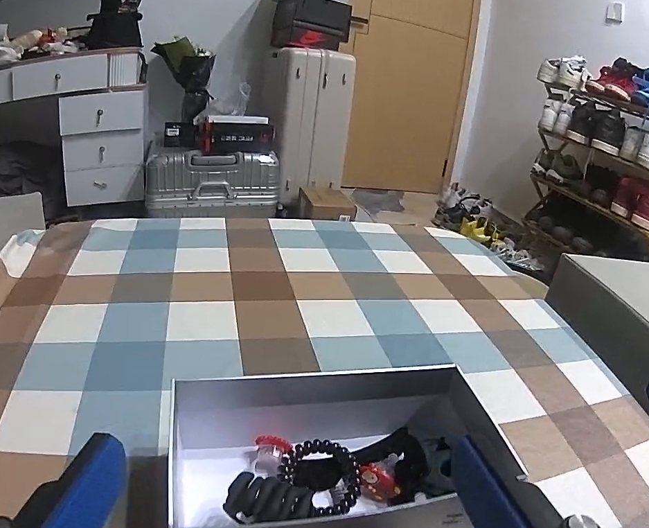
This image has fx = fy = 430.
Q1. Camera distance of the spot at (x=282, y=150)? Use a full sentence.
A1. The distance between the camera and the spot at (x=282, y=150) comes out to 167 cm.

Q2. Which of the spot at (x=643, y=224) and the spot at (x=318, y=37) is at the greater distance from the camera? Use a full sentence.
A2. Between the spot at (x=643, y=224) and the spot at (x=318, y=37), the one lying at greater depth is the spot at (x=318, y=37).

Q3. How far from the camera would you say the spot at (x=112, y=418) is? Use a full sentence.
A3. Seen from the camera, the spot at (x=112, y=418) lies at a depth of 26 cm.

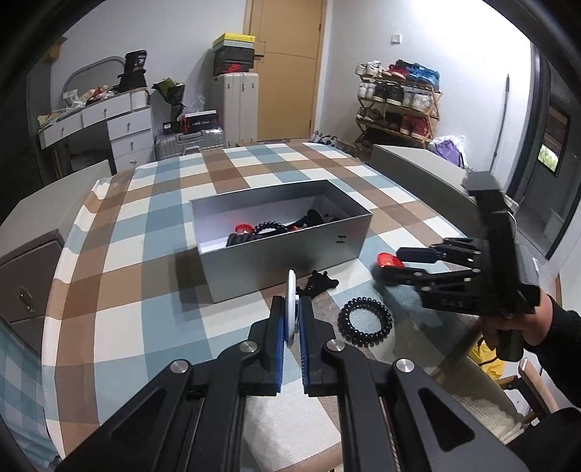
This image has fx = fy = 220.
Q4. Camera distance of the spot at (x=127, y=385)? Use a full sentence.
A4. The distance between the camera and the spot at (x=127, y=385) comes out to 12 cm.

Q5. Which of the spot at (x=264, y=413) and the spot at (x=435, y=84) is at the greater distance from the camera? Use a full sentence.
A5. Between the spot at (x=264, y=413) and the spot at (x=435, y=84), the one lying at greater depth is the spot at (x=435, y=84).

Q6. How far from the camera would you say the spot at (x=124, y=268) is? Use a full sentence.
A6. Seen from the camera, the spot at (x=124, y=268) lies at a depth of 22 cm.

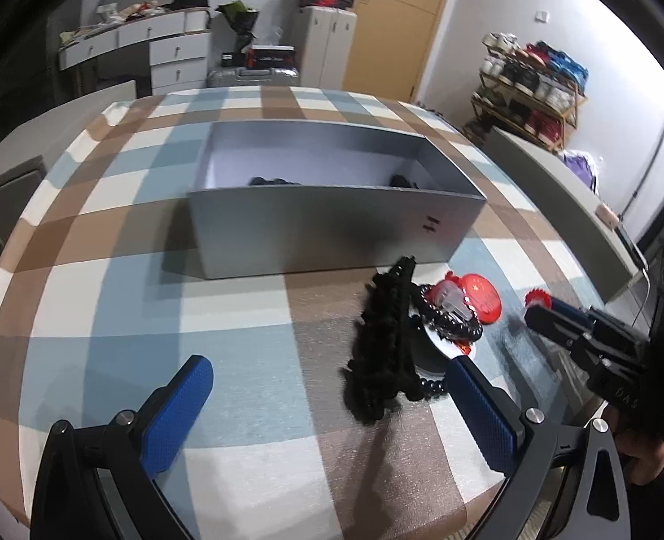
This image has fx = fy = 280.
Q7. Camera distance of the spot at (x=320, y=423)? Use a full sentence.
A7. The distance between the camera and the spot at (x=320, y=423) comes out to 12 cm.

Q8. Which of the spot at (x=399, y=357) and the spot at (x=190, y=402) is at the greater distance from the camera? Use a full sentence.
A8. Between the spot at (x=399, y=357) and the spot at (x=190, y=402), the one lying at greater depth is the spot at (x=399, y=357).

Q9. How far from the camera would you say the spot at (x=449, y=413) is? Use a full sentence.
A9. Seen from the camera, the spot at (x=449, y=413) lies at a depth of 13 cm.

